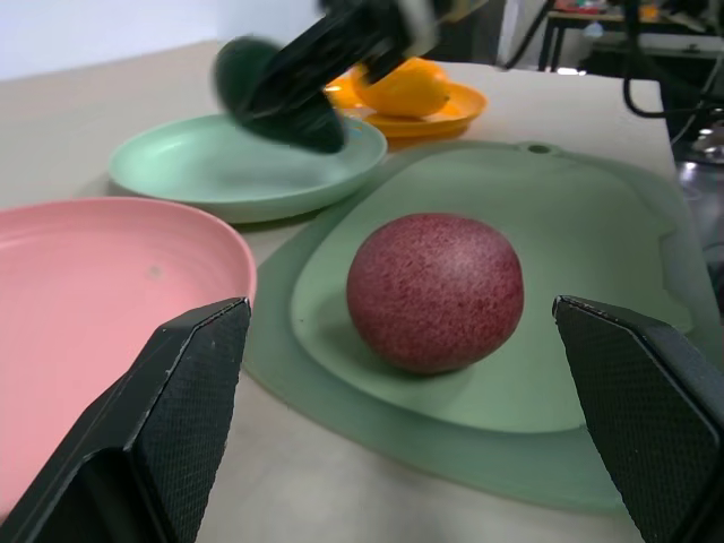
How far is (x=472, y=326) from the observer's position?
14.4 centimetres

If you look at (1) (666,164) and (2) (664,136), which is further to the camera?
(2) (664,136)

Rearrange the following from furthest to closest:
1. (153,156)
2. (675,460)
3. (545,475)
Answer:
(153,156) > (545,475) > (675,460)

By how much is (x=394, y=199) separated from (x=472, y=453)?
0.589ft

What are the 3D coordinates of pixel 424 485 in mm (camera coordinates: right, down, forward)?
(19, 65, 135)

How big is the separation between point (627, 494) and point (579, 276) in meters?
0.158

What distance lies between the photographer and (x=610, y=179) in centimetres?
31.7

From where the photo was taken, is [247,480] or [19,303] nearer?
[247,480]

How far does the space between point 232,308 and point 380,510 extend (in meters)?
0.079

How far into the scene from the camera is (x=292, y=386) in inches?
6.50

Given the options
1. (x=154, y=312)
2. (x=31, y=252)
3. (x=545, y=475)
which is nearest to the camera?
(x=545, y=475)

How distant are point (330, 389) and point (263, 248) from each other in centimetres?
10.4

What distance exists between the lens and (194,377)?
72 millimetres

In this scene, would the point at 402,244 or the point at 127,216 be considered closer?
the point at 402,244

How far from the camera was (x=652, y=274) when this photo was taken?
0.217m

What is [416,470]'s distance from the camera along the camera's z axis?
0.138 meters

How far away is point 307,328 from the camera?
0.612ft

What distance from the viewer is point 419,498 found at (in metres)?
0.132

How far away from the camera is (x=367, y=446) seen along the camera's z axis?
0.478 ft

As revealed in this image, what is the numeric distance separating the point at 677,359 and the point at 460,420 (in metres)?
0.093

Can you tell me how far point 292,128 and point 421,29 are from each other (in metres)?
0.099

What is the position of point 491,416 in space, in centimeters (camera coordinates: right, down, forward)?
(4.4, 4.8, 15.0)

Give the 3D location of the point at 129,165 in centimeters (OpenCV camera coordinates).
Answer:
(-16.5, -7.7, 31.2)
